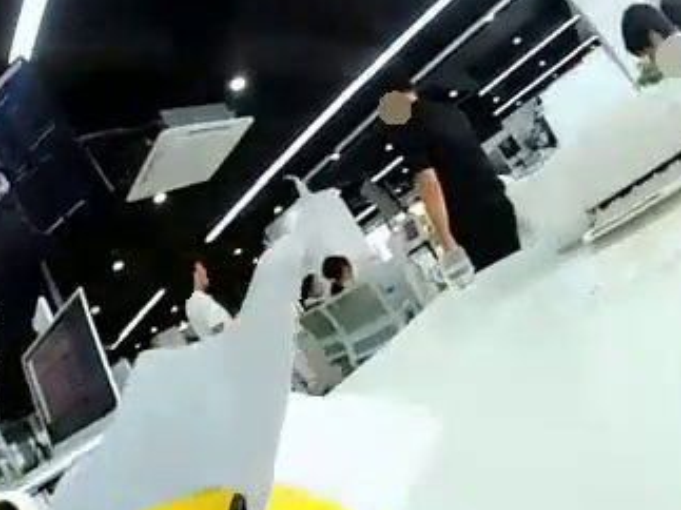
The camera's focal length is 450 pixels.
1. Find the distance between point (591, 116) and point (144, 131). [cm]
299.1 cm
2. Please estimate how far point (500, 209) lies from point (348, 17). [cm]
253.3 cm
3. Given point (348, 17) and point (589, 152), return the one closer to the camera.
point (589, 152)
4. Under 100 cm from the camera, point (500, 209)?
no
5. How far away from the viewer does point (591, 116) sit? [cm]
82.2 cm
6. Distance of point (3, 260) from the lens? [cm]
67.4 cm
